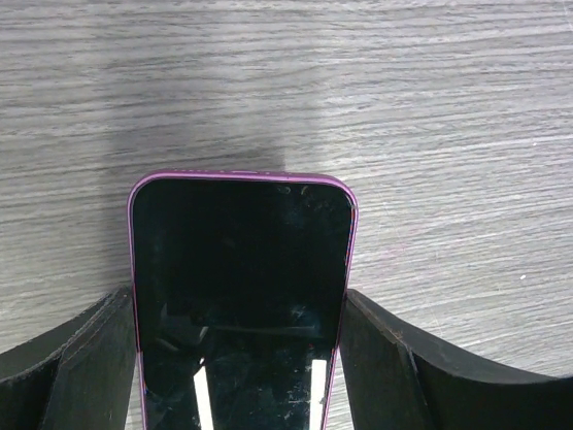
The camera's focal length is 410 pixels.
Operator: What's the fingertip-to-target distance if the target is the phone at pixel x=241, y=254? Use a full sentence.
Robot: The straight-line distance between the gripper tips and the phone is 2.8 centimetres.
